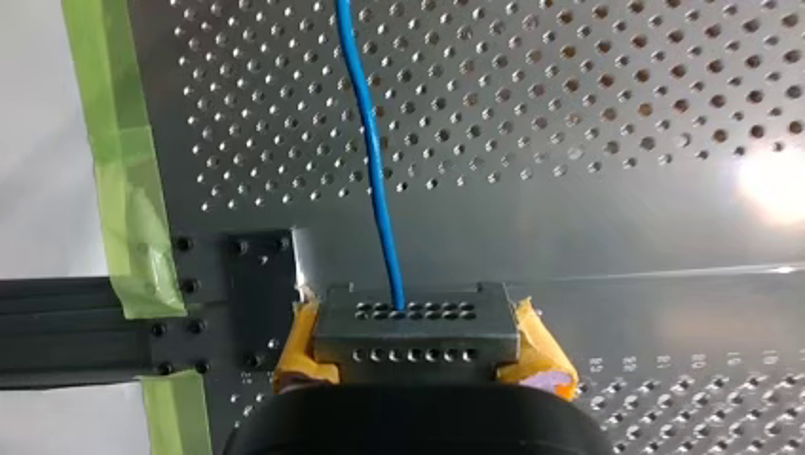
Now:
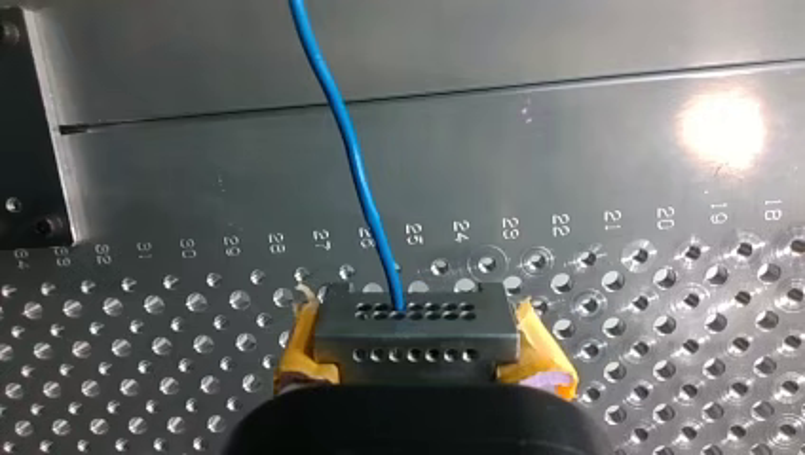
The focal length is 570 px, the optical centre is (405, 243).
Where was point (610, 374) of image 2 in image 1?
out of view
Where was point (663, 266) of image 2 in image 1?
[697, 390]
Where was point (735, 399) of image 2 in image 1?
out of view
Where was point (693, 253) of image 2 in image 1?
[717, 382]
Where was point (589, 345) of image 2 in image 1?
[647, 445]
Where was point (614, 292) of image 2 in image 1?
[663, 408]
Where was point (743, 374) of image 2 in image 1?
out of view
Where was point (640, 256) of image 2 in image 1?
[680, 383]
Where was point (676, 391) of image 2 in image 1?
out of view
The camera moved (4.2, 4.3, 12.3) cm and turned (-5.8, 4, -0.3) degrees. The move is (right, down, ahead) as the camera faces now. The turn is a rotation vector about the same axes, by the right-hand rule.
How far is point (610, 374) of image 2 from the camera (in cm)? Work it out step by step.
Same point in image 1: out of view, so can't triangulate
Depth ≈ 24.6 cm
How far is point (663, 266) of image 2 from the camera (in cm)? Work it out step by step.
Same point in image 1: (697, 390)
Lens distortion: small
With the camera's turn undone = (697, 390) rotated by (5.8, -4, 0.3) degrees = (643, 327)
Parallax in y = 327 - 266 = 61 px
Pixels from centre = 327 - 243 = 84 px
Depth = (focal length · move down - pixels from centre · move ahead) / parallax = (570 · 4.3 - 84 · 12.3) / 61 = (2451 - 1033.2) / 61 = 1417.8 / 61 = 23.2 cm
